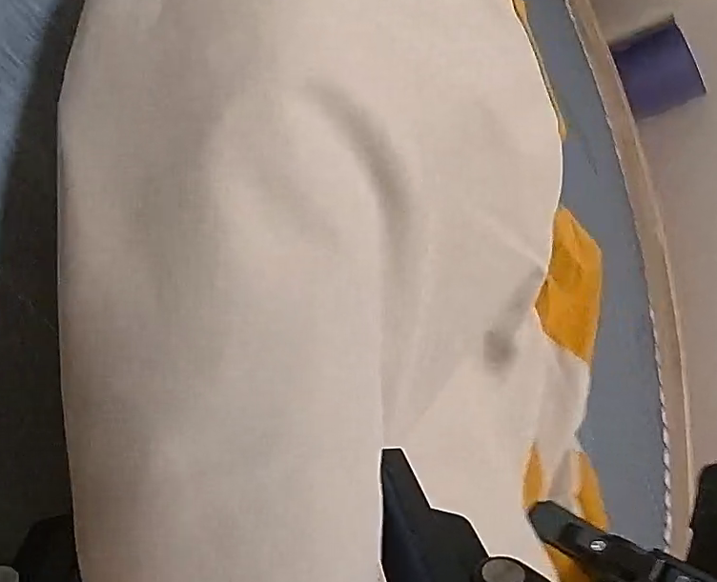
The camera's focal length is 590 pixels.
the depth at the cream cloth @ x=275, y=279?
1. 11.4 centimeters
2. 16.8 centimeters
1
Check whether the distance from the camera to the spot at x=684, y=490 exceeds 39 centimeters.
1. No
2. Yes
2
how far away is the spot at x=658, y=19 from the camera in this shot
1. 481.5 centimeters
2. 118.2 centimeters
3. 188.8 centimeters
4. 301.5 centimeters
2
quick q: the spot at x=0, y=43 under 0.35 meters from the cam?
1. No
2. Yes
2
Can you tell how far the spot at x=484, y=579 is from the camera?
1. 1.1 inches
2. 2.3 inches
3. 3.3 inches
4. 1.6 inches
3
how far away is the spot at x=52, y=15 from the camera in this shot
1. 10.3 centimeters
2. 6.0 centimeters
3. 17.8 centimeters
3
